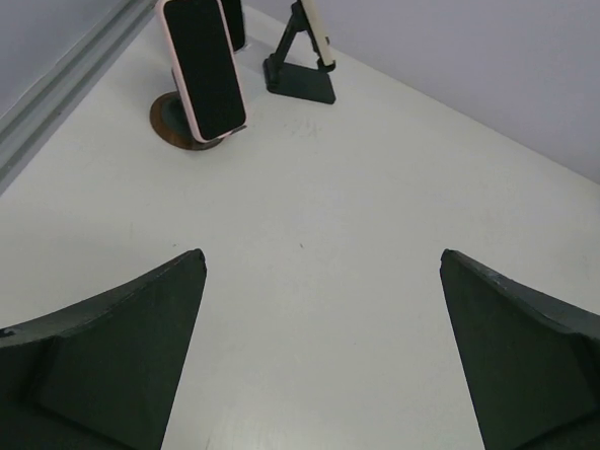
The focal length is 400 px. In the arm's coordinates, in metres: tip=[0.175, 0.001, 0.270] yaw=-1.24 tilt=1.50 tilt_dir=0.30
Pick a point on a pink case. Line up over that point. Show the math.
Pink case: at (178, 75)
Where the gripper would land: (208, 390)
Gap right in the picture ≈ -0.092 m
Gap up in the picture ≈ 0.278 m
Picture right, in the arm's axes = (cos(yaw), sin(yaw)) = (cos(-1.24), sin(-1.24)) = (0.325, -0.946)
Picture up, in the arm's axes = (-sin(yaw), cos(yaw)) = (0.946, 0.325)
Move = gap right × picture right + gap up × picture up = -0.092 × (0.325, -0.946) + 0.278 × (0.946, 0.325) = (0.233, 0.177) m
Goal = tip + move = (0.175, 0.001) + (0.233, 0.177) = (0.408, 0.178) m
Distance to move = √(0.233² + 0.177²) = 0.293 m
Lined up before the move (within 0.02 m)? 0.293 ≥ 0.02, so no
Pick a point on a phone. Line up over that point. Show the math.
Phone: at (193, 18)
Where the gripper would land: (208, 390)
Gap right in the picture ≈ -0.091 m
Gap up in the picture ≈ 0.323 m
Picture right, in the arm's axes = (cos(yaw), sin(yaw)) = (cos(-1.24), sin(-1.24)) = (0.325, -0.946)
Picture up, in the arm's axes = (-sin(yaw), cos(yaw)) = (0.946, 0.325)
Move = gap right × picture right + gap up × picture up = -0.091 × (0.325, -0.946) + 0.323 × (0.946, 0.325) = (0.276, 0.191) m
Goal = tip + move = (0.175, 0.001) + (0.276, 0.191) = (0.451, 0.192) m
Distance to move = √(0.276² + 0.191²) = 0.336 m
Lined up before the move (within 0.02 m)? 0.336 ≥ 0.02, so no
